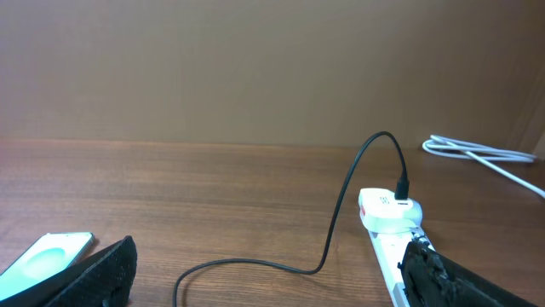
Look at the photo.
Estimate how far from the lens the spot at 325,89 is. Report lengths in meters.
0.583 meters
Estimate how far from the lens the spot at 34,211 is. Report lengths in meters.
0.413 meters
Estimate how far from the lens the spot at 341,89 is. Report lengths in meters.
0.582 meters
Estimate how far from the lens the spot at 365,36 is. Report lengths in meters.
0.534 meters
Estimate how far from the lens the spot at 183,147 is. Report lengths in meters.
0.626 meters
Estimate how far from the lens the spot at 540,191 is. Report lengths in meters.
0.467 meters
